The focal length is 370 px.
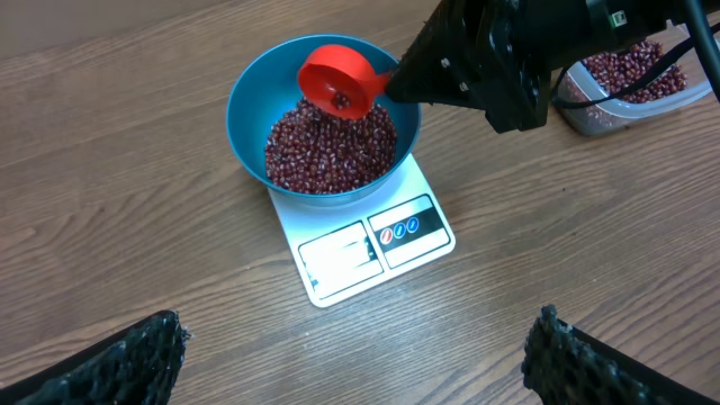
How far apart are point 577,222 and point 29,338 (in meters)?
0.549

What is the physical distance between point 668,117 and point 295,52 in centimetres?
44.4

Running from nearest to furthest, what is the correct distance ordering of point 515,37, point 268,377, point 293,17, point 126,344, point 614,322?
point 126,344, point 515,37, point 268,377, point 614,322, point 293,17

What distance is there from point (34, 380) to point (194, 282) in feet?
1.050

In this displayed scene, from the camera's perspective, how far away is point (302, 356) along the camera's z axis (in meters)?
0.333

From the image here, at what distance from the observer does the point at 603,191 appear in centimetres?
39.8

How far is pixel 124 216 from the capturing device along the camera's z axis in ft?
1.256

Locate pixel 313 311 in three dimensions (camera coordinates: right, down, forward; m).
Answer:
(-0.046, 0.102, 0.348)

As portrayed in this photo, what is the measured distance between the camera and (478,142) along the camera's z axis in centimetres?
42.1

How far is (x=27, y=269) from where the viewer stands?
1.183ft

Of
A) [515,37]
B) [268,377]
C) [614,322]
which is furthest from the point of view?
[614,322]

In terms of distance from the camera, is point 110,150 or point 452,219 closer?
point 452,219

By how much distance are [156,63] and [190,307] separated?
316 millimetres

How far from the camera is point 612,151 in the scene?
1.369 feet

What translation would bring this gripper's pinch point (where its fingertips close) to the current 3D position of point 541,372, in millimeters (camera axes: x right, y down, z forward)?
(48, 10, -1)

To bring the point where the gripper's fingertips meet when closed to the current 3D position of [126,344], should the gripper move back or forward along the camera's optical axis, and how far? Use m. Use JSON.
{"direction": "back", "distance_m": 0.021}

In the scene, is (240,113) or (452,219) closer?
(240,113)

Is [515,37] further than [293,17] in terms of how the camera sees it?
No

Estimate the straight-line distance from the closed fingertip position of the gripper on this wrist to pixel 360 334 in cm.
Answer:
26.0

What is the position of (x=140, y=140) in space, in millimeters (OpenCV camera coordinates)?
(-256, -74, 419)

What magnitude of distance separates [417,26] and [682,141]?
34.9 cm

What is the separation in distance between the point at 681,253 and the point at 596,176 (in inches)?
4.37

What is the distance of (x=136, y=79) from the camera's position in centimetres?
45.3

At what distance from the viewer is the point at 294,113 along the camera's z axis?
37.7 cm

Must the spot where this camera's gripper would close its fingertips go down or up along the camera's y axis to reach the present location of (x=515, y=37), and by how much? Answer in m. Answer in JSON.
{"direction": "up", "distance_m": 0.117}

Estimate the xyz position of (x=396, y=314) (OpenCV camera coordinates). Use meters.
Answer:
(0.033, 0.105, 0.347)

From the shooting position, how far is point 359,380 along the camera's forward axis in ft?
1.067
